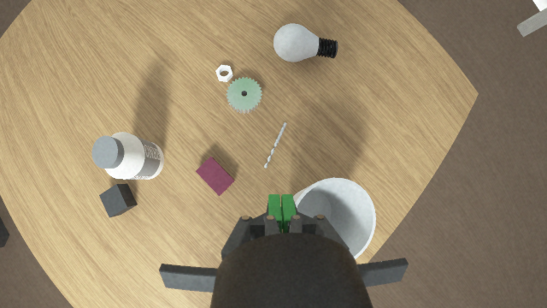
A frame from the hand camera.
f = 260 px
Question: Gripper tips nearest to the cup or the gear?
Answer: The cup.

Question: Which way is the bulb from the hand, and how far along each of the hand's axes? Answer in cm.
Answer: Right: 3.4 cm, up: 11.9 cm, forward: 15.8 cm.

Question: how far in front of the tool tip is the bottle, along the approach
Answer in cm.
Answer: 4.5 cm.

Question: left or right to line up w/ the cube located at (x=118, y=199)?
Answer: Left.

